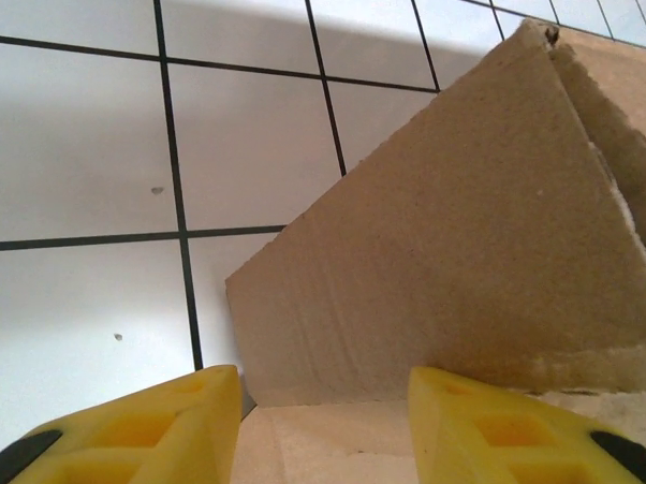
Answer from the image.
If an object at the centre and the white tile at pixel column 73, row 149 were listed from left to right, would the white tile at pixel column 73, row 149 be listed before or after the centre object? before
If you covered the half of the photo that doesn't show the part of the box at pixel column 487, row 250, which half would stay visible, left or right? right
